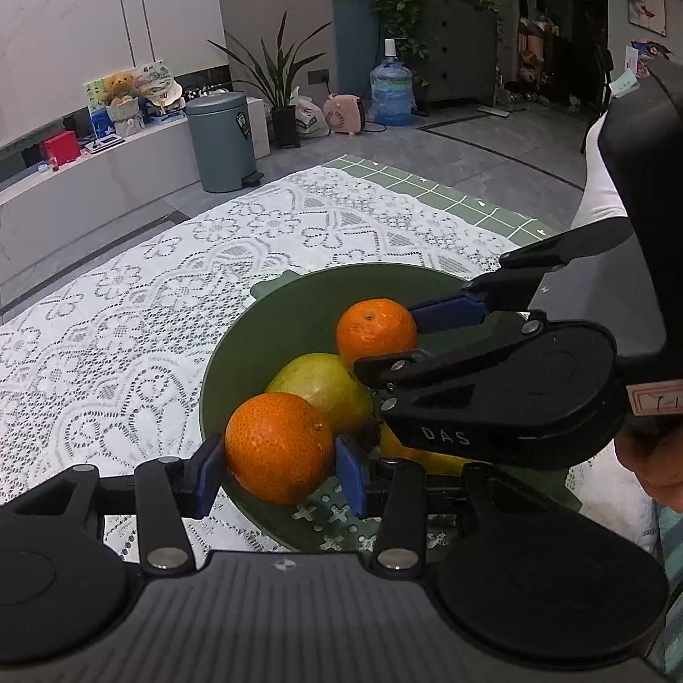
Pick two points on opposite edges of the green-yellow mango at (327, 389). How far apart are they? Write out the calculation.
Real size ≈ 6.0 cm
Edges: (287, 364), (371, 416)
Size in pixels = √((371 − 287)² + (416 − 364)²) = 99 px
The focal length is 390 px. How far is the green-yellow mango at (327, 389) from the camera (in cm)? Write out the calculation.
Distance = focal length × real size / size in pixels = 390 × 6.0 / 99 = 23.6 cm
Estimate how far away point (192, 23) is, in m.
1.35
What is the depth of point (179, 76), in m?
1.51
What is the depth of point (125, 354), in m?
0.34
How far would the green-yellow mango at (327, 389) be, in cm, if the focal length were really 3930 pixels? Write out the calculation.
Distance = focal length × real size / size in pixels = 3930 × 6.0 / 99 = 238.2 cm
